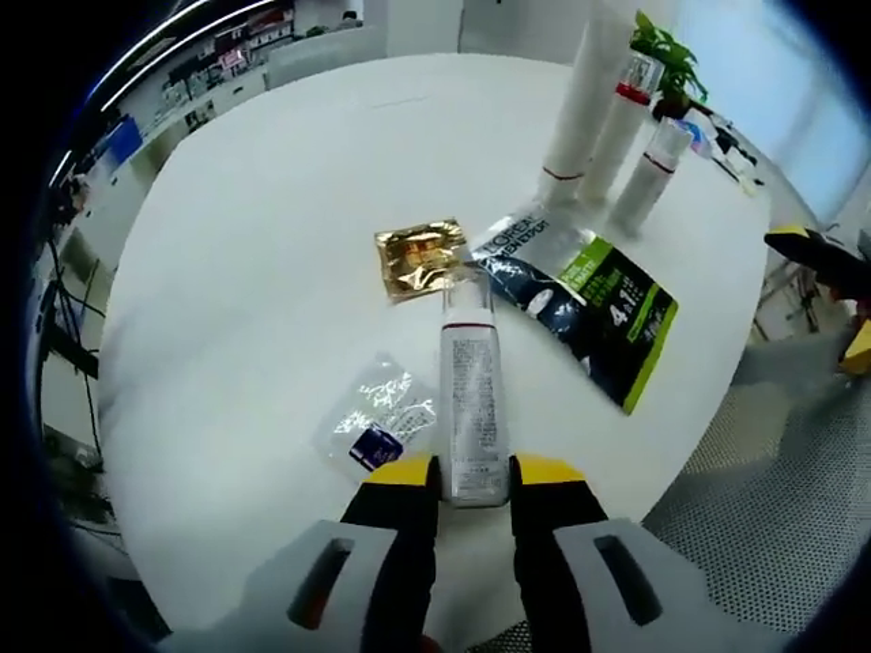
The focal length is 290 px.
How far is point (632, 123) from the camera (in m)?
0.165
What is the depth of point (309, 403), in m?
0.142
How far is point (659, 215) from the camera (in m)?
0.262
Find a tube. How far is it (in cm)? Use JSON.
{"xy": [472, 436], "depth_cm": 11.1}
